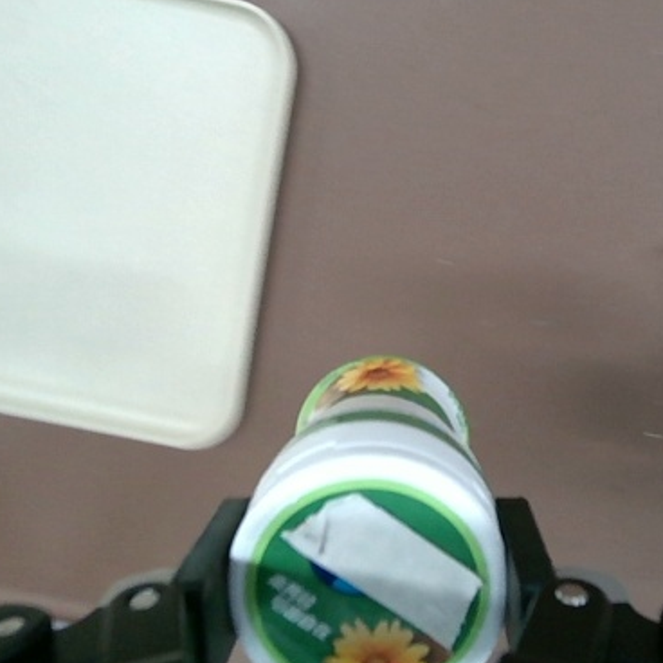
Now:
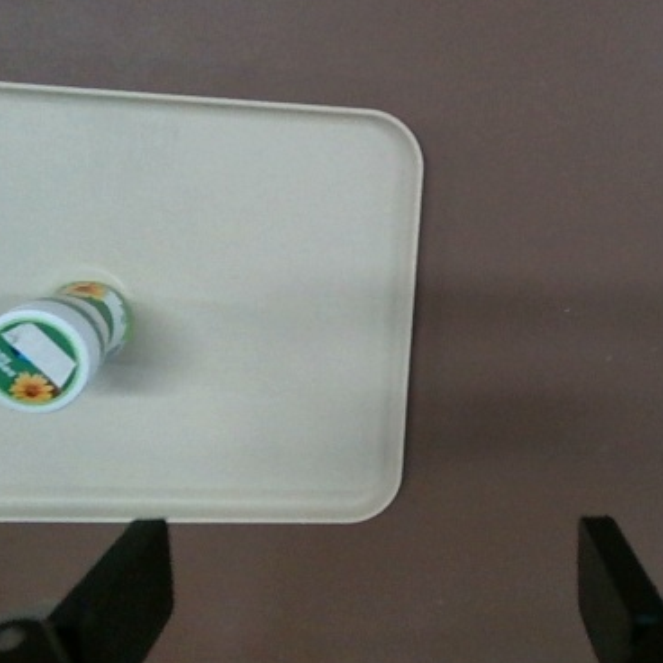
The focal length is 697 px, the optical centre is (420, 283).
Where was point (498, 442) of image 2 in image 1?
hidden
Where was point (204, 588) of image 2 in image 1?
[32, 485]
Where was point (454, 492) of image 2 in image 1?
hidden
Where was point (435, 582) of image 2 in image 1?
hidden
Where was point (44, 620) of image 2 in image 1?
on the gripper
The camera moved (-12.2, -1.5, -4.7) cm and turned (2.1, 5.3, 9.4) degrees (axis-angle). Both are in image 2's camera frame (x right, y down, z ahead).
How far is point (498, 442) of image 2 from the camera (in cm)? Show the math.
In image 1: hidden, so can't triangulate
Estimated depth ≈ 47.6 cm
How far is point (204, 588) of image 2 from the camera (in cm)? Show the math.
In image 1: (32, 485)
Lens distortion: small
Without the rotation = (32, 485) rotated by (-2.1, -5.3, -9.4) degrees = (-19, 596)
Shift in x = -19 − 204 = -223 px
Pixels from centre = -19 − 420 = -439 px
Depth = (focal length × move right − pixels from centre × move ahead) / shift = (697 × (-12.2) − (-439) × (-4.7)) / (-223) = (-8503.4 − 2063.3) / (-223) = -10566.7 / (-223) = 47.4 cm
